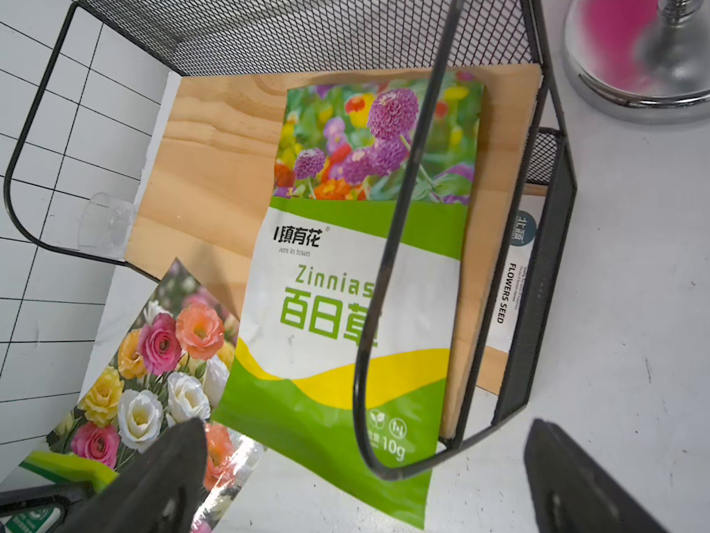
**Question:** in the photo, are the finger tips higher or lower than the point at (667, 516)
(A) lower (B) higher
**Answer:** B

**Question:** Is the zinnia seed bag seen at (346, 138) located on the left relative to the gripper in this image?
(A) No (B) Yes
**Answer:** B

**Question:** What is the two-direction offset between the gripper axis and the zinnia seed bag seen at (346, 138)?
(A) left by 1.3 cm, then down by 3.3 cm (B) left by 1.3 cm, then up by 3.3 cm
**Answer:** B

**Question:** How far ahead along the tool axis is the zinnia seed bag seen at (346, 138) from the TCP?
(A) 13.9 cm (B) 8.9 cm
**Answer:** A

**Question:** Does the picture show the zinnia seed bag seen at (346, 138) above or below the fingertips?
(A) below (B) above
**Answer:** B

